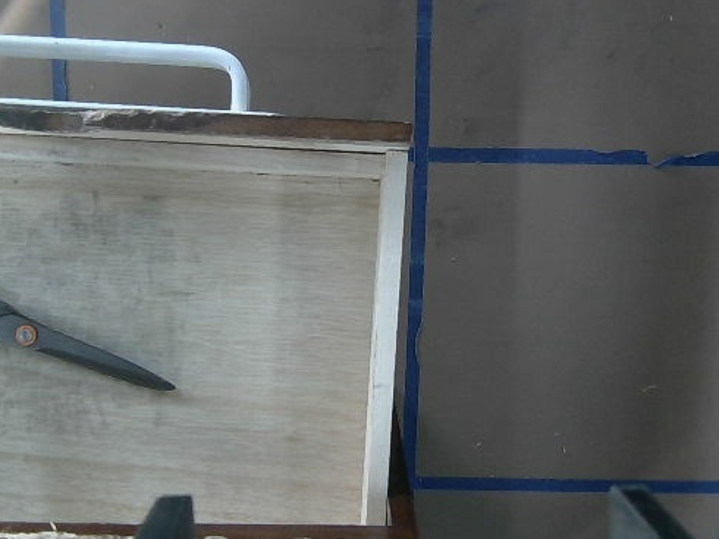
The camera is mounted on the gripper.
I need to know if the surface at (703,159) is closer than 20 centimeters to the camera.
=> Nope.
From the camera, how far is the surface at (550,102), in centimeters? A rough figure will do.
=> 45 centimeters.
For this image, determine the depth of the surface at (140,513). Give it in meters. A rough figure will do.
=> 0.36 meters.
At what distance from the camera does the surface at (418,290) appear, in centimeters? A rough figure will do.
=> 48 centimeters.
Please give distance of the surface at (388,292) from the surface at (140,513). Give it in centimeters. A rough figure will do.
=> 18 centimeters.
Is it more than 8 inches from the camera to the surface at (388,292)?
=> Yep.
